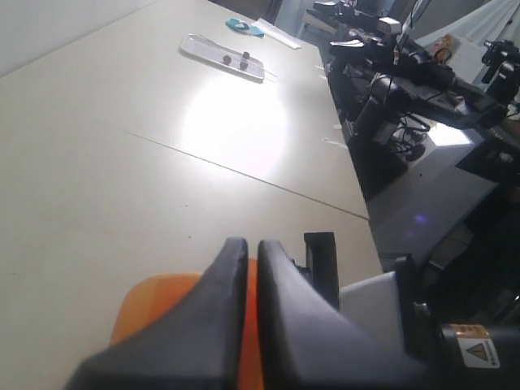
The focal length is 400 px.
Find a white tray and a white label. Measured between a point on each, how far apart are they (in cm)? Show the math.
White tray: at (197, 46), depth ≈ 134.9 cm
White label: at (479, 353), depth ≈ 21.3 cm
Gap across the image ≈ 61.9 cm
Depth gap = 134.9 - 21.3 = 113.6 cm
Total distance = √(gap across the image² + depth gap²) = √(61.9² + 113.6²) = 129.4 cm
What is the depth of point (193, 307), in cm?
8.4
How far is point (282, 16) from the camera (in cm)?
300.8
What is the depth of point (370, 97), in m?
1.13
